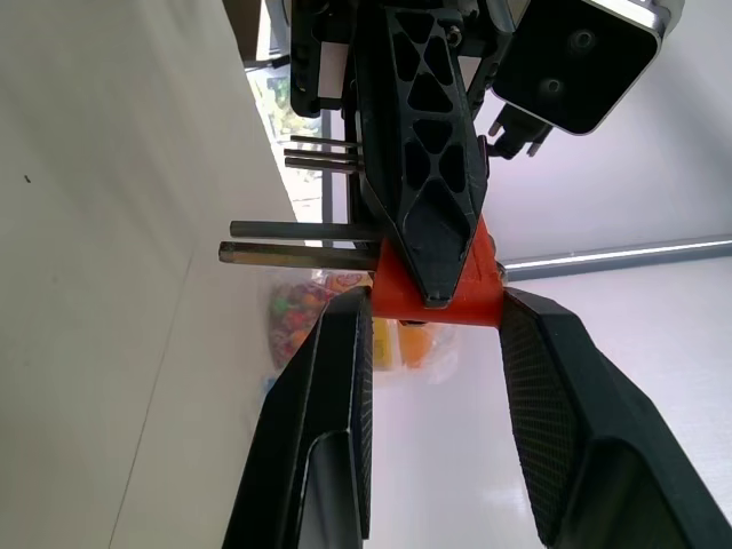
Question: Check whether the distance from the camera to the surface at (333, 382) is below 3 centimeters.
Answer: no

Question: If you measured straight from the surface at (352, 312) to the surface at (172, 221) with a ruler, what would you get?
Answer: around 33.2 centimeters

Question: What's the camera's distance to the surface at (352, 312)?
Answer: around 8.0 centimeters

Question: For this image, is the camera closer to the surface at (541, 64) or not, when compared with the surface at (172, 221)?
Answer: yes

Question: Find which of the surface at (271, 229) and the surface at (351, 342) lies farther from the camera.
Answer: the surface at (271, 229)

Question: What's the distance to the surface at (384, 277) from the camera position?
Answer: around 9.3 centimeters

Question: What is the distance between the surface at (541, 64) and the surface at (271, 229), measured point to point?
Answer: around 10.5 centimeters

